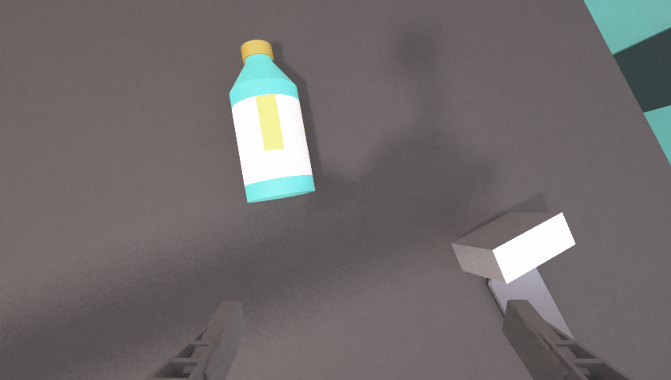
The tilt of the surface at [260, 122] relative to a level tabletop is 15°.
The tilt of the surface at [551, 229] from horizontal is 0°.
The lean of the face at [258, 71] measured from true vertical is 56°.
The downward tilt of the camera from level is 78°.
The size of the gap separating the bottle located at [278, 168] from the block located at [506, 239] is 17.8 centimeters.
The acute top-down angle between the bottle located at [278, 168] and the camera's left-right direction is 80°.
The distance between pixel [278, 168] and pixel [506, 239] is 23.5 centimeters.
